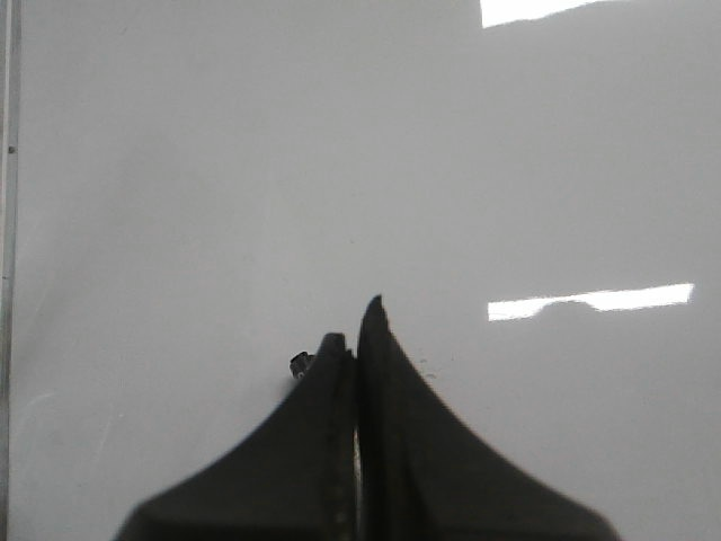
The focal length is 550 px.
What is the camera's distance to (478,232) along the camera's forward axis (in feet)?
1.287

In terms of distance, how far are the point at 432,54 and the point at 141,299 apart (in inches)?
11.41

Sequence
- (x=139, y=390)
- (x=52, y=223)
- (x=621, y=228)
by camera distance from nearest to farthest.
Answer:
(x=621, y=228), (x=139, y=390), (x=52, y=223)

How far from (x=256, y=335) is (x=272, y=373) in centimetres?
3.0

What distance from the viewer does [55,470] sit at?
403mm

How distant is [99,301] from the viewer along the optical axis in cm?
42.7

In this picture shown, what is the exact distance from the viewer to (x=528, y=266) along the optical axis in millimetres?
382

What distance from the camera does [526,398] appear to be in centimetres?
36.6

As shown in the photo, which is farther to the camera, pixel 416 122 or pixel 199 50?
pixel 199 50

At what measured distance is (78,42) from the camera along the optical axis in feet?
1.574

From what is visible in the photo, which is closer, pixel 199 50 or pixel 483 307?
pixel 483 307

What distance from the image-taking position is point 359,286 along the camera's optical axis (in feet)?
1.308

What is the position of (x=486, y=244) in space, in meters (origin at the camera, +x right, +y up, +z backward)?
(0.088, 0.001, -0.390)

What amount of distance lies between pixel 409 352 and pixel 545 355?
0.297 feet

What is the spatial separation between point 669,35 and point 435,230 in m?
0.217

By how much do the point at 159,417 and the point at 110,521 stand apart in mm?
75

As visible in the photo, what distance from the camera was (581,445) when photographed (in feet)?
1.163

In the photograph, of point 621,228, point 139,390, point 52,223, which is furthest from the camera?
point 52,223

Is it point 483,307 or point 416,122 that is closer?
point 483,307

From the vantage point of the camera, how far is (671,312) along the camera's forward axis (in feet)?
1.185

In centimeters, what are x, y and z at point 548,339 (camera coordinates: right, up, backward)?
(12.5, -6.3, -37.1)

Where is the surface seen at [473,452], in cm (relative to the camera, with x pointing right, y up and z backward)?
(1.5, -2.8, -7.6)

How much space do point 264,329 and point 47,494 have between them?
0.193 metres
